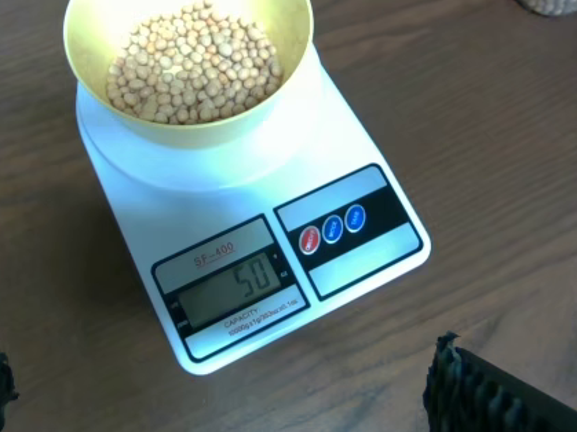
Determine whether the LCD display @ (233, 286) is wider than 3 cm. no
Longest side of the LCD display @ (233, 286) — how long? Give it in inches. It measures roughly 2.0 in.
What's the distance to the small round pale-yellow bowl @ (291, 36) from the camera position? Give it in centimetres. Close to 23.3 cm.
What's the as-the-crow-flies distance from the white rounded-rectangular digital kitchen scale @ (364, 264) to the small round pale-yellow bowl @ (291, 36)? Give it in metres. Just about 0.127 m.
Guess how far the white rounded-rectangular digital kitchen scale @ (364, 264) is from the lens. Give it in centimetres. Approximately 24.1 cm.
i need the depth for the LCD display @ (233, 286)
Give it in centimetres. 23.4 cm or so.
